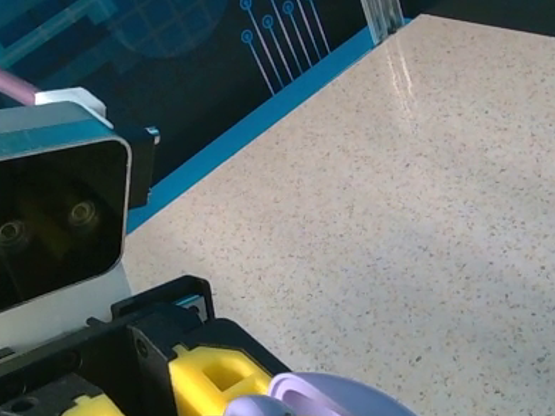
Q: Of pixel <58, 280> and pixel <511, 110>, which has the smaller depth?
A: pixel <58, 280>
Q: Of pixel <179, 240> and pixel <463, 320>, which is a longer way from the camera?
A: pixel <179, 240>
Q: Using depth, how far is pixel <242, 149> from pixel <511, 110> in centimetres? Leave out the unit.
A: 32.6
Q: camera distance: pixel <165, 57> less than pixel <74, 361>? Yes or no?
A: no
